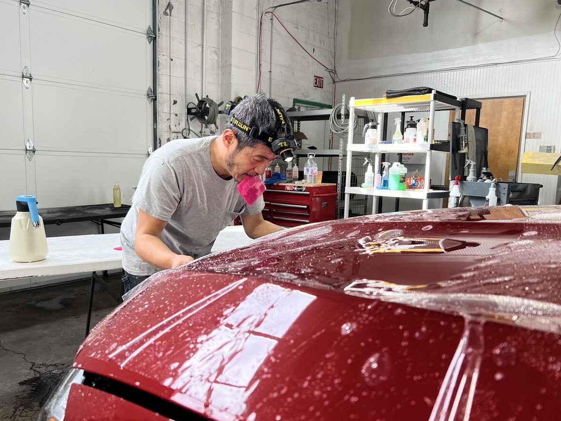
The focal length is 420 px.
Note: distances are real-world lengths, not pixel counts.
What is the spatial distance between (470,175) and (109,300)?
3537 millimetres

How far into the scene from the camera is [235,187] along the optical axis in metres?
1.68

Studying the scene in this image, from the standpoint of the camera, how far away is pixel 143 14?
15.9ft

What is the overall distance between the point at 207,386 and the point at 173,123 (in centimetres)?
526

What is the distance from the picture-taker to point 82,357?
0.48m

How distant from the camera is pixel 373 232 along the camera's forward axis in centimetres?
67

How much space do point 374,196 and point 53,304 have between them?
3.36 meters

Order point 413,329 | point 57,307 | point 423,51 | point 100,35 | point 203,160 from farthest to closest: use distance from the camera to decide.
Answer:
point 423,51, point 100,35, point 57,307, point 203,160, point 413,329

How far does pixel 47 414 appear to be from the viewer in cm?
49

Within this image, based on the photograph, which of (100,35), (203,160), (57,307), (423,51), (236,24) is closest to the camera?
(203,160)

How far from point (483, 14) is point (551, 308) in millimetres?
7534

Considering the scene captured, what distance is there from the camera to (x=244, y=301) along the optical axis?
433mm

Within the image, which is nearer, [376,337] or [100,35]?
[376,337]

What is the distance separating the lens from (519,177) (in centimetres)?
643

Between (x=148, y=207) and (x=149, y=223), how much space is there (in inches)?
2.1

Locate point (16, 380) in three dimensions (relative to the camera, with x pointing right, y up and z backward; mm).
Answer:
(-1573, -1012, -2473)

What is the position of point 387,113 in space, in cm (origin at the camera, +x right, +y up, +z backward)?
(122, 111, -482)

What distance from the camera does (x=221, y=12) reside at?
19.0 feet

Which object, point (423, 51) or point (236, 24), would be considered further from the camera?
point (423, 51)

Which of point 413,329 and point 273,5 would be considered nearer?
point 413,329

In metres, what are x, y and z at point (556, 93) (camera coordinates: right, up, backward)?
(3.90, 1.65, -5.97)

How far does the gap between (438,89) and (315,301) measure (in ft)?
24.2

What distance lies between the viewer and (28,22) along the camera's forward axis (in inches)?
157
